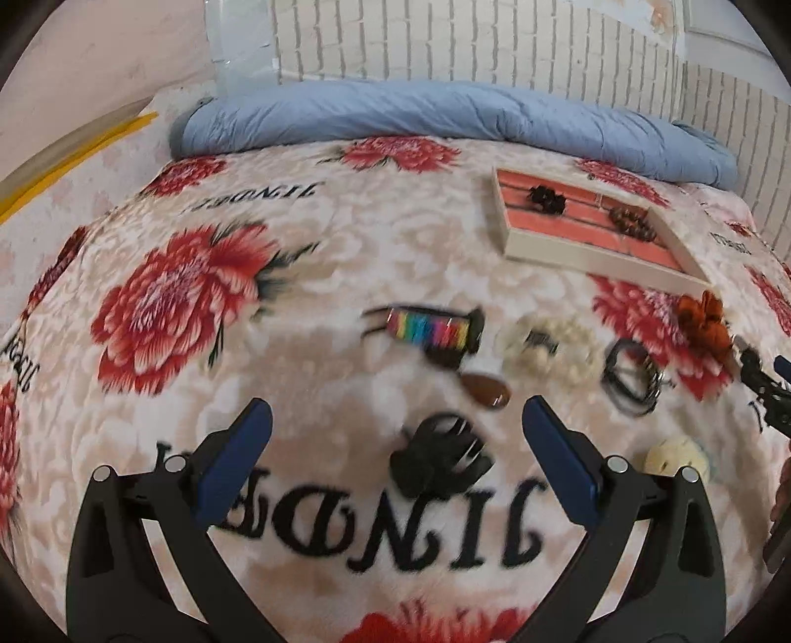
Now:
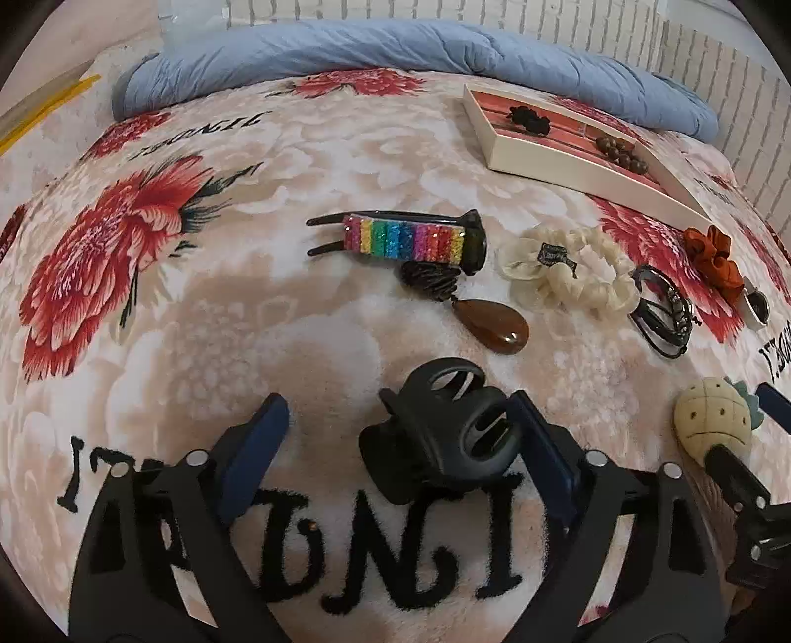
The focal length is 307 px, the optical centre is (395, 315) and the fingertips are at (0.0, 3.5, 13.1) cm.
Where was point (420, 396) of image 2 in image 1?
[427, 434]
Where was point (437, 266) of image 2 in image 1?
[447, 351]
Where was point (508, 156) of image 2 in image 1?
[520, 247]
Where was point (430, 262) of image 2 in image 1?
[443, 348]
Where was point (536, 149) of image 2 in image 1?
[544, 242]
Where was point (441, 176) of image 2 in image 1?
[461, 269]
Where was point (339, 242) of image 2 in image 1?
[382, 327]
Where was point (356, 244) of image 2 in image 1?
[394, 331]
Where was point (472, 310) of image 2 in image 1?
[470, 380]
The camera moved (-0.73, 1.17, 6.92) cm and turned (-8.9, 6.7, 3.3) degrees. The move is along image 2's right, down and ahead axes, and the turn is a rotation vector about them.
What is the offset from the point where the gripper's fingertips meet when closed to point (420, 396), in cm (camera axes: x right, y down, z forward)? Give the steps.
In image 1: (427, 434)
Lens distortion: too large to triangulate
Estimated depth ≈ 9.6 cm
Right of the camera = (x − centre x) × depth / focal length = (420 − 395) × 9.6 / 307 = 0.8 cm
Down from the camera = (y − centre y) × depth / focal length = (396 − 315) × 9.6 / 307 = 2.5 cm
Offset = (right, down, depth) − fingertips = (0.8, 2.5, 9.6) − (0.0, 3.5, 13.1) = (0.8, -1.0, -3.5) cm
Is that point where the fingertips would close? maybe
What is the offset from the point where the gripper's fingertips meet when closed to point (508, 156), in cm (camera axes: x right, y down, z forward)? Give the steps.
In image 1: (520, 247)
Lens distortion: too large to triangulate
Estimated depth ≈ 22.2 cm
Right of the camera ≈ 9.6 cm
Down from the camera ≈ -13.5 cm
Offset = (right, down, depth) − fingertips = (9.6, -13.5, 22.2) − (0.0, 3.5, 13.1) = (9.6, -17.0, 9.1) cm
Is that point where the fingertips would close? no
